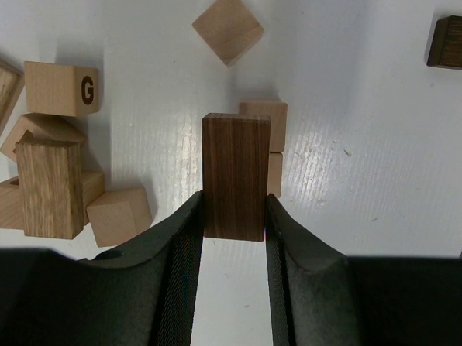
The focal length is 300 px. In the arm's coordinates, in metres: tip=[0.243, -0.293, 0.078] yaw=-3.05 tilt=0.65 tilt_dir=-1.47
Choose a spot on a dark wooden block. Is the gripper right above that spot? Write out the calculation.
Dark wooden block: at (235, 175)
Where the gripper would land: (234, 198)
Offset right in the image ≈ 0.000 m
Offset up in the image ≈ 0.015 m
Image right, in the arm's axes = (cos(yaw), sin(yaw)) = (cos(-3.05), sin(-3.05)) = (-0.996, -0.091)
Image up, in the arm's axes = (-sin(yaw), cos(yaw)) = (0.091, -0.996)
Move = offset right * image right + offset up * image up = 0.000 * (-0.996, -0.091) + 0.015 * (0.091, -0.996) = (0.001, -0.015) m
New position = tip + move = (0.243, -0.293) + (0.001, -0.015) = (0.244, -0.308) m
Distance to move = sqrt(0.001^2 + (-0.015)^2) = 0.015 m
Lined up (within 0.02 m)? 0.015 < 0.02, so yes
